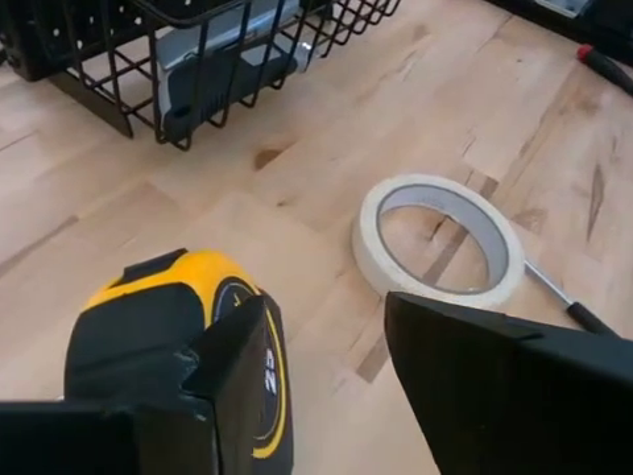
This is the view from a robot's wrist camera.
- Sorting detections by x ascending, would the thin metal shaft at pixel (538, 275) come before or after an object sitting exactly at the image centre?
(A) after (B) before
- (A) after
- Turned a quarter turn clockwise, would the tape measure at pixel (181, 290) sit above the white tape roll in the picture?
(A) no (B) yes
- (B) yes
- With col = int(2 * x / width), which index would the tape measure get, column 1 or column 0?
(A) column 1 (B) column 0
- (B) column 0
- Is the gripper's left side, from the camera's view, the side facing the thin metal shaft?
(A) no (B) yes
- (A) no
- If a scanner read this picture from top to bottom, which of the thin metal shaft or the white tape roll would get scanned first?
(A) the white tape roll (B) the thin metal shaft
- (A) the white tape roll
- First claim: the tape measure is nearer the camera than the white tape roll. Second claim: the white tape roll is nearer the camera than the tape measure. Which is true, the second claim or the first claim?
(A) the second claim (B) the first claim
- (B) the first claim
